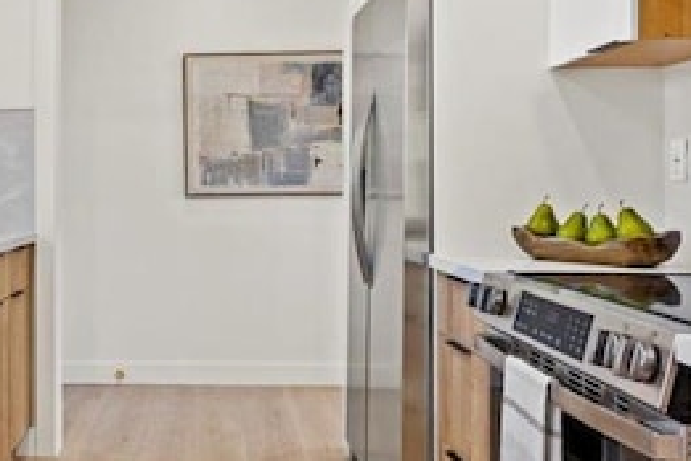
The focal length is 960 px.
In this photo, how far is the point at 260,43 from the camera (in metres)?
5.47

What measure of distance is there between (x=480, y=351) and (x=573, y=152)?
0.92m

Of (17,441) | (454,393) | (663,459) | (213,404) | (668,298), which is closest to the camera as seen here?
(663,459)

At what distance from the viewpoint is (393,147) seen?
10.3 feet

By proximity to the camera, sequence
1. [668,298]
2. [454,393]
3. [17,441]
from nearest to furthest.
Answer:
[668,298], [454,393], [17,441]

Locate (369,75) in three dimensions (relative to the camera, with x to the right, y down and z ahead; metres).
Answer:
(0.08, -0.56, 3.51)

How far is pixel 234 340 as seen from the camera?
5.51m

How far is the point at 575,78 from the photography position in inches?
117

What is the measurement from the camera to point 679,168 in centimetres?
289

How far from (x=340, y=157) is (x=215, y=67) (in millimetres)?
873

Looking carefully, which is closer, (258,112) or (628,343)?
(628,343)

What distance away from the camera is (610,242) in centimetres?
255

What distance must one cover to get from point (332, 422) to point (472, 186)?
207 cm

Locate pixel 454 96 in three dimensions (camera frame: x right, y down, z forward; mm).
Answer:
(310, -398, 2945)

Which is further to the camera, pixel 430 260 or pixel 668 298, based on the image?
pixel 430 260

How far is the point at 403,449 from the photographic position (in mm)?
2995

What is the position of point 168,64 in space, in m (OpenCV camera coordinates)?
(-1.02, -0.95, 5.42)

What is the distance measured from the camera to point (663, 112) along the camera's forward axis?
2.98m

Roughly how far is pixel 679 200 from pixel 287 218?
291 cm

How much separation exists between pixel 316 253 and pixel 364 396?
1935 mm

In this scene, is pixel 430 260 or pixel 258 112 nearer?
pixel 430 260

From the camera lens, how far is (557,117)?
9.79ft

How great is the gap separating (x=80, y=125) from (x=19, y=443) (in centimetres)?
221
